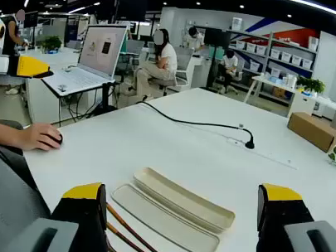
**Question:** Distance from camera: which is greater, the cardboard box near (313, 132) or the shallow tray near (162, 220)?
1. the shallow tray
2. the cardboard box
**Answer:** 2

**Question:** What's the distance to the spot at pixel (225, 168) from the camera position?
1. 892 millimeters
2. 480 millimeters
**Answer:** 2

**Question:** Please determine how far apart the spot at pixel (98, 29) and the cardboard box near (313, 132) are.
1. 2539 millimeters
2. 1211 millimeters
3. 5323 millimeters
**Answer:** 2

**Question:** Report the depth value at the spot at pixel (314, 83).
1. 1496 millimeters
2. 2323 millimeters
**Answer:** 2

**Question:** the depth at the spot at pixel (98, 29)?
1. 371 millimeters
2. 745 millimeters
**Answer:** 2

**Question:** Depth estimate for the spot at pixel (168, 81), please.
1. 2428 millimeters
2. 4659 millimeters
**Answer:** 1

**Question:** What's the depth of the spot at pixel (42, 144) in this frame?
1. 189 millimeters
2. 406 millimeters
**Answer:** 2

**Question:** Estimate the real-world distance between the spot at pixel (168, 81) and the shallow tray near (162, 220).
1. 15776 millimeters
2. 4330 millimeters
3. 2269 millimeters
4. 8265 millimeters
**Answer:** 3

